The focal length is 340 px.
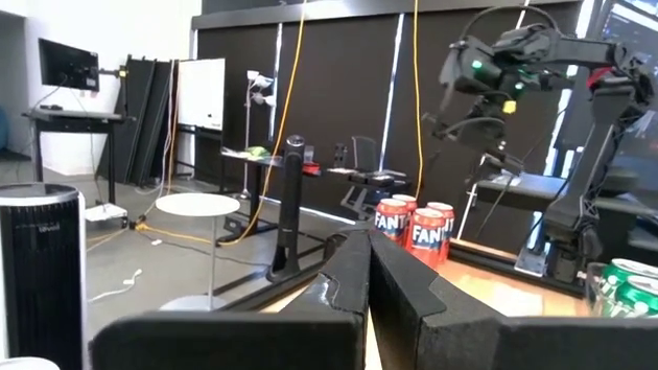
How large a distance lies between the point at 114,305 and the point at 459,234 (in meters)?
1.927

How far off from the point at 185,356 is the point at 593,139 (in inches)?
30.64

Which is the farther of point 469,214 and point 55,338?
point 469,214

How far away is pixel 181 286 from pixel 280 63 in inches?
100.28

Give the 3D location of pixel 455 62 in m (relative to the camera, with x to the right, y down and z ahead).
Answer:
(0.195, -0.189, 0.518)

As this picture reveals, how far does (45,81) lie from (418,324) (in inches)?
131.00

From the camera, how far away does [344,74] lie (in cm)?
331.6

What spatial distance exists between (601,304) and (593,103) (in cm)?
40.1

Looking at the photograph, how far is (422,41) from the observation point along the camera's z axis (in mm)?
2907

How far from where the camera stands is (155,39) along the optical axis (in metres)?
4.353

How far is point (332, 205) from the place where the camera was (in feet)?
11.571

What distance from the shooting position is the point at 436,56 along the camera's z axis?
2.859 metres

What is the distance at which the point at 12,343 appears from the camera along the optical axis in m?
0.630

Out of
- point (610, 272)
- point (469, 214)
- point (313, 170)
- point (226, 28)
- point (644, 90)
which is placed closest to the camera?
point (610, 272)

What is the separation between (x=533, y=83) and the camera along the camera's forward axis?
517 mm

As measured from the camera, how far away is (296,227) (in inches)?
94.44

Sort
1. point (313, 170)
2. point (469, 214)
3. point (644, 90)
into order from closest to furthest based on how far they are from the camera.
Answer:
point (644, 90)
point (469, 214)
point (313, 170)

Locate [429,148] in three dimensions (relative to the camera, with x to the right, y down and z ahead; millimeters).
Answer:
(876, -313, 2937)

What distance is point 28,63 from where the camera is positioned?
12.917 feet

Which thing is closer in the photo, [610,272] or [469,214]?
[610,272]

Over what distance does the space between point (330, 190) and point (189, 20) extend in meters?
3.070

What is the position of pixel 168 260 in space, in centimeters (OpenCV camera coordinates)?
(-122.1, 57.7, 255.5)

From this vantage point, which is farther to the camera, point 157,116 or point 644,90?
point 157,116
